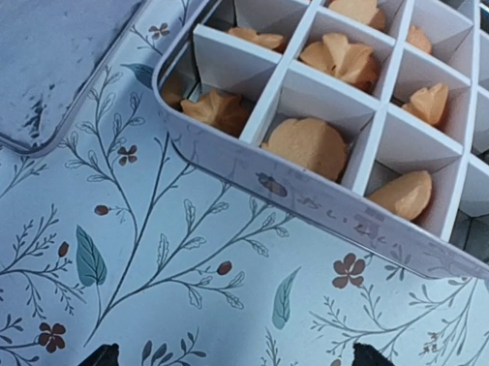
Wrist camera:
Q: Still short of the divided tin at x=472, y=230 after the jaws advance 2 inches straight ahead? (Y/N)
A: Y.
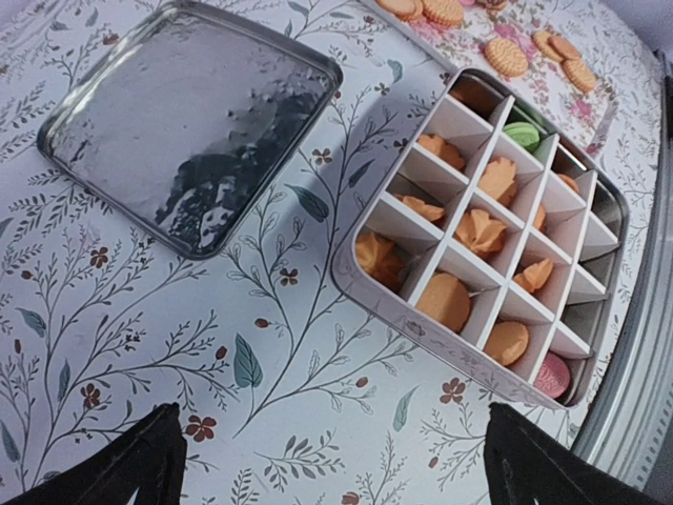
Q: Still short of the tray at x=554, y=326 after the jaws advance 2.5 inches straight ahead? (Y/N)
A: Y.
